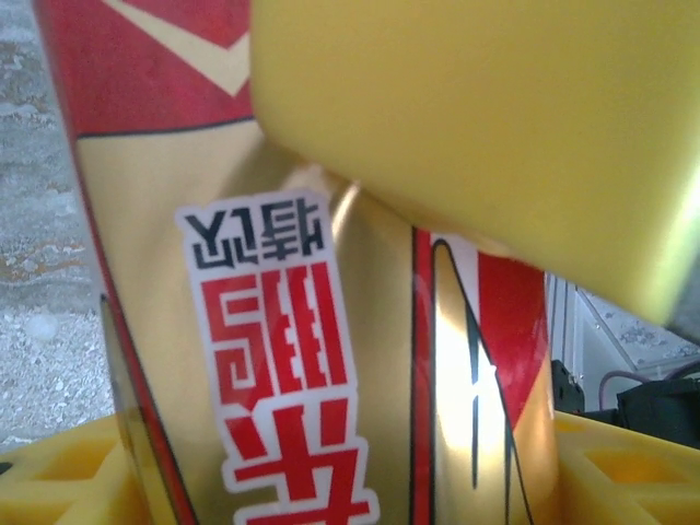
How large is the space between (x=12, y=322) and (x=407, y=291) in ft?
0.641

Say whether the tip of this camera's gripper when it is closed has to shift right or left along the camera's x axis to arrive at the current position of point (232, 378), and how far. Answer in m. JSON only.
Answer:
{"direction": "left", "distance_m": 0.018}

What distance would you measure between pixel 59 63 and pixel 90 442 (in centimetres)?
5.7

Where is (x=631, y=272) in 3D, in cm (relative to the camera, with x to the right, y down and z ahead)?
(1.9, 0.1, 2.9)

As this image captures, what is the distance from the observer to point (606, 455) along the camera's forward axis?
0.069m

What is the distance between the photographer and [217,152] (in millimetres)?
54

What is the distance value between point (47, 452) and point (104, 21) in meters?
0.063

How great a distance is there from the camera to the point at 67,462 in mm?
65

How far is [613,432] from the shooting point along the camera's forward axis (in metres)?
0.073

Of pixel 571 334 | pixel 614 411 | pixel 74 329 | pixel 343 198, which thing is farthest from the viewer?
pixel 571 334

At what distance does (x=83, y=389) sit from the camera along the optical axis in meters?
0.188

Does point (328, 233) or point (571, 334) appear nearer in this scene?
point (328, 233)

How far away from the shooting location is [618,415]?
0.423 m

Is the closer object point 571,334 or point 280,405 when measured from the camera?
point 280,405

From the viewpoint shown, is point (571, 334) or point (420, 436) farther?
point (571, 334)

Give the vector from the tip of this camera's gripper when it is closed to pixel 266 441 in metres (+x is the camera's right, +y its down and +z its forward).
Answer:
(-0.014, -0.011, -0.034)

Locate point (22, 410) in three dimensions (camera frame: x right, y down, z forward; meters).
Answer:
(-0.134, 0.060, 0.171)

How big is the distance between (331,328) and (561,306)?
2.072 feet

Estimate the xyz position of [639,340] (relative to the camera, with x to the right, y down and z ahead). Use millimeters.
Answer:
(468, 128, 700)

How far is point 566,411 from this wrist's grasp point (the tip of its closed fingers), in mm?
485

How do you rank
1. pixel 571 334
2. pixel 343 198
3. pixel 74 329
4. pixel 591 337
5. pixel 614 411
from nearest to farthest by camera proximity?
pixel 343 198
pixel 74 329
pixel 614 411
pixel 571 334
pixel 591 337

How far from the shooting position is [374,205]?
56mm

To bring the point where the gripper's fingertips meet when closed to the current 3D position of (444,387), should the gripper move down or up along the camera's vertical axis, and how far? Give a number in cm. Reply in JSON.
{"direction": "up", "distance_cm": 1.8}

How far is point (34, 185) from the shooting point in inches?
8.04

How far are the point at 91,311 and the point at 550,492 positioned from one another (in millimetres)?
208

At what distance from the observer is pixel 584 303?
687 mm
